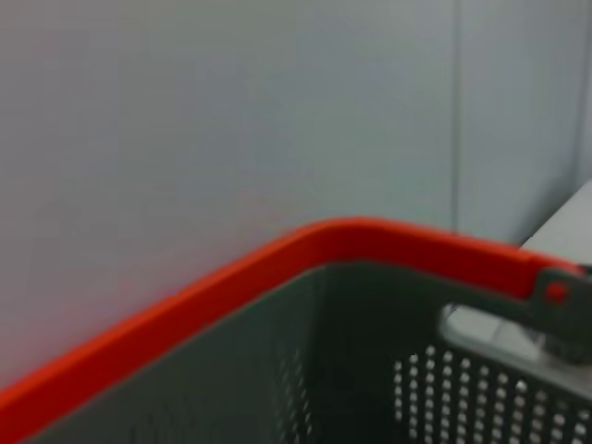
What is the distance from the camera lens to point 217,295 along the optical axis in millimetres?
274

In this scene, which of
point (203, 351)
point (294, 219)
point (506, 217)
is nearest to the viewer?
point (203, 351)

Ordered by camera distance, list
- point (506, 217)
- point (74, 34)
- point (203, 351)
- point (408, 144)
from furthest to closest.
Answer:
point (506, 217) > point (408, 144) > point (203, 351) > point (74, 34)

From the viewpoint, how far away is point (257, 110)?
0.29 meters

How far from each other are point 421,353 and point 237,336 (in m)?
0.11

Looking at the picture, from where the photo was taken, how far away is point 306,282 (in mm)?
313

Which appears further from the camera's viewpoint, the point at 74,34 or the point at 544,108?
the point at 544,108

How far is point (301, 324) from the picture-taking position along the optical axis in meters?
0.32

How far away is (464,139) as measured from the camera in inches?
19.03

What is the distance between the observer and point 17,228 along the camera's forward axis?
0.702 ft

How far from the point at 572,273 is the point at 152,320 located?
187 mm

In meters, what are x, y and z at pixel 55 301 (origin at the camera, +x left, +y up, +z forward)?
(0.096, -0.031, 0.233)

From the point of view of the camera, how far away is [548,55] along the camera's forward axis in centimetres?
59.3

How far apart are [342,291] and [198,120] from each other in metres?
0.13

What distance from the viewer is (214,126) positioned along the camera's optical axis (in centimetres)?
27.1

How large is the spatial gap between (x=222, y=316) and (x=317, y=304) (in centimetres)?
6.6

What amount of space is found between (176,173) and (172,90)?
38 mm

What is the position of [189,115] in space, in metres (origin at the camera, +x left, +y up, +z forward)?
(0.046, 0.051, 0.259)

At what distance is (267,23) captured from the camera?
0.925ft

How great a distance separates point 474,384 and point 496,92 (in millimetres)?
301

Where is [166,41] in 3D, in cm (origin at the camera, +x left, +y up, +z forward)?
(5.2, 7.9, 24.1)

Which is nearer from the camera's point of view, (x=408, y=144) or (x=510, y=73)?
(x=408, y=144)
